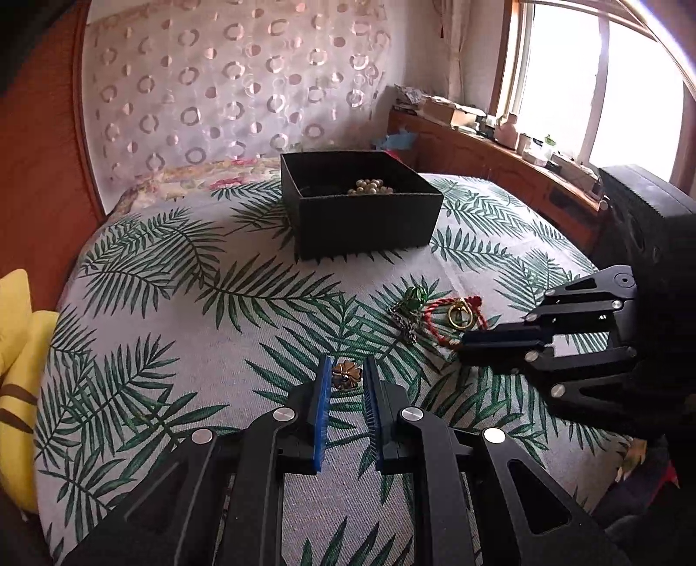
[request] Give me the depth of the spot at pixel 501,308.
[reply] 0.202 metres
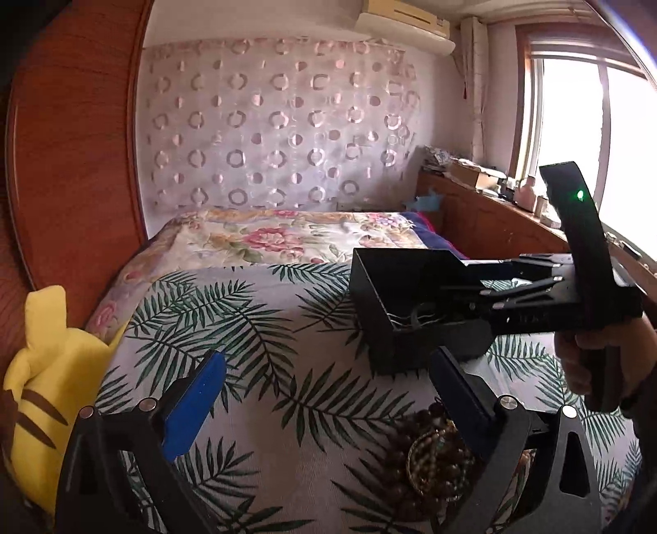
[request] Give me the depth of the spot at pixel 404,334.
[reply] 0.174 metres
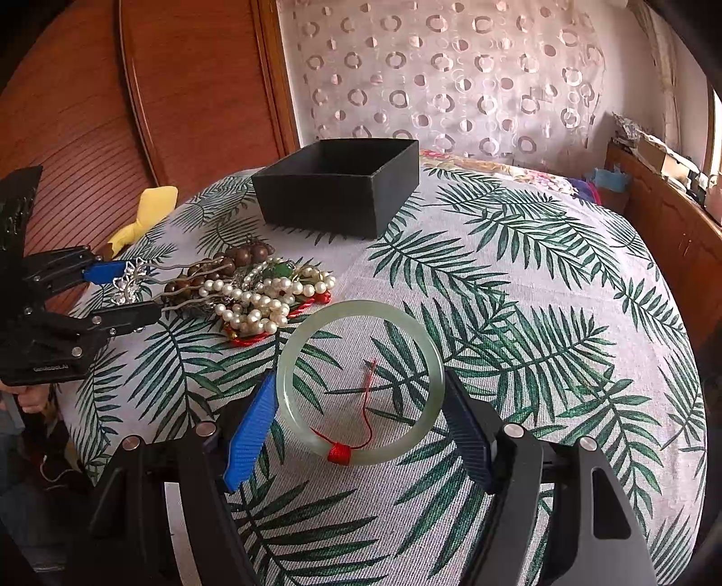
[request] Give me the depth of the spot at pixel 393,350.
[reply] 0.150 metres
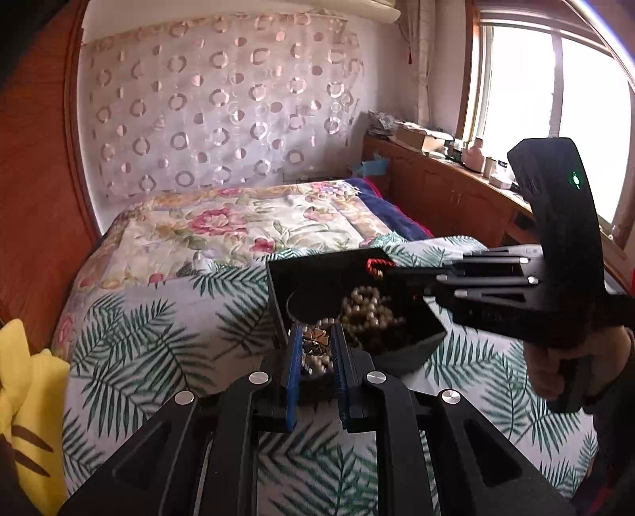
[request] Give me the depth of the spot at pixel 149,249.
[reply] 0.765 metres
